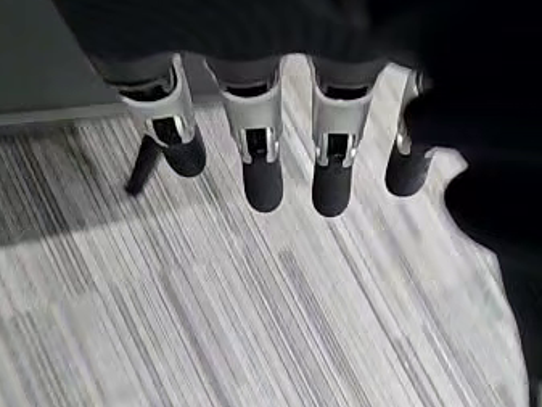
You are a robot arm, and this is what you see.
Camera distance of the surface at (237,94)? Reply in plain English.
It's about 5.6 inches away.

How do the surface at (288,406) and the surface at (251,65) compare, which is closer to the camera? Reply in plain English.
The surface at (251,65) is closest.

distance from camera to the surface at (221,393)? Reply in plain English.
About 26.4 inches from the camera.

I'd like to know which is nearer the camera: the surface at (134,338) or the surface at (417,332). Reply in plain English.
Going with the surface at (134,338).

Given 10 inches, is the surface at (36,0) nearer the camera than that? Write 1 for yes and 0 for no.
0

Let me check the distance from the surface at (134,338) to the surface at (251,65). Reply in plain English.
About 24.1 inches.

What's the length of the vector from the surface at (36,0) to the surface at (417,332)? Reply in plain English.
roughly 29.4 inches

